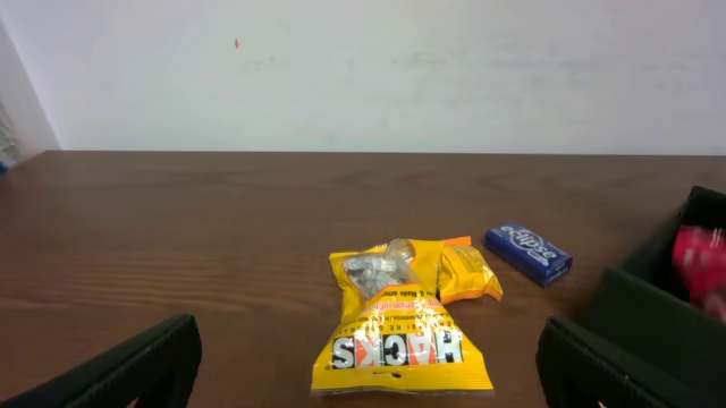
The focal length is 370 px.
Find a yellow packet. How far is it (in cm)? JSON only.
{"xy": [399, 349], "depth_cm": 24.4}
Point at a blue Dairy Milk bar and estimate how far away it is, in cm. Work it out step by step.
Pixel: (517, 245)
Edges: (492, 228), (562, 275)
Size in pixels = √((562 − 492)² + (275 − 228)²) = 84 px
True size ≈ 7.8 cm
Depth = focal length × true size / size in pixels = 370 × 7.8 / 84 = 34.4 cm
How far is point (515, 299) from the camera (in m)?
0.33
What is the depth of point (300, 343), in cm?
29.0
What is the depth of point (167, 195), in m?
0.49
